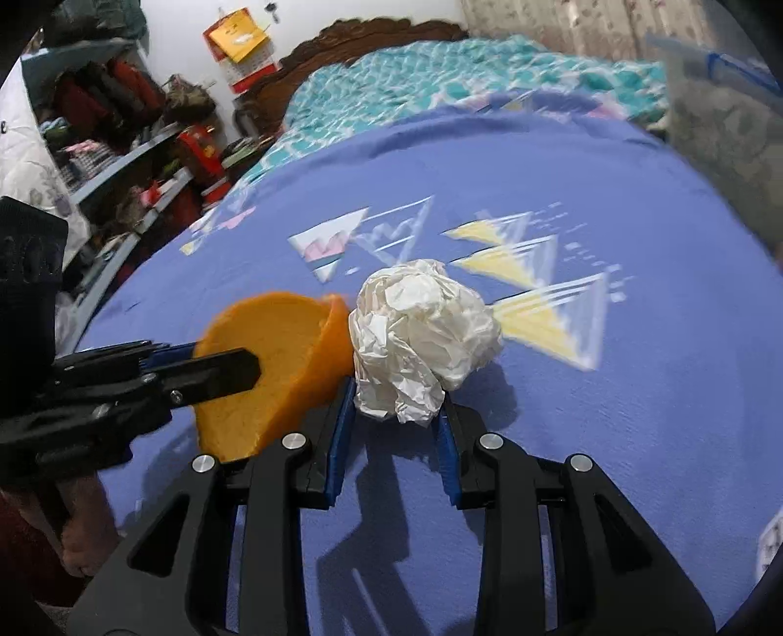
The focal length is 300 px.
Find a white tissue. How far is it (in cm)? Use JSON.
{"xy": [422, 329], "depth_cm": 9.1}
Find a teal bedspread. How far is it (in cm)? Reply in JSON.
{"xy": [403, 87], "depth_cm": 99.6}
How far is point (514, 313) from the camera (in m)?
0.15
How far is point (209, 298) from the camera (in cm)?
27.0
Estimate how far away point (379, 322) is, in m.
0.10
